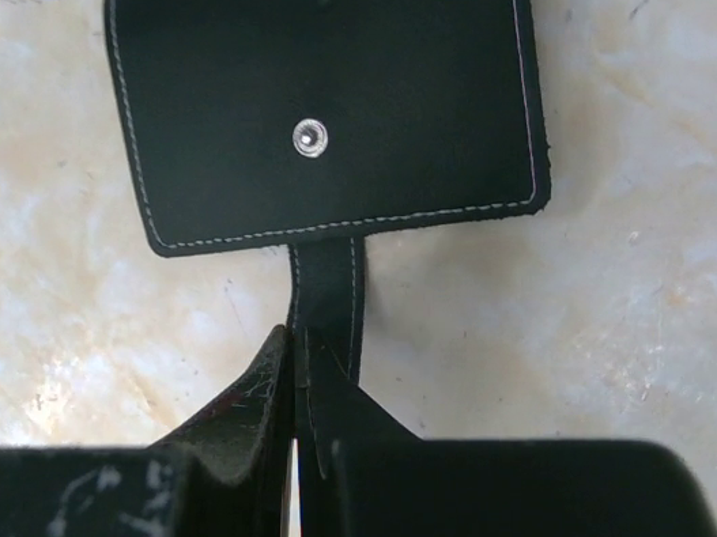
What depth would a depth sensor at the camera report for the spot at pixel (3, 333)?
20 cm
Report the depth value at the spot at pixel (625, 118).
14 cm
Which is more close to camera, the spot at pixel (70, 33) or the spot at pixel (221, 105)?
the spot at pixel (221, 105)
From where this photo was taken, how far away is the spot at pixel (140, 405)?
19 cm
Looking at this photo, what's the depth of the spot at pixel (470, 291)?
15 cm
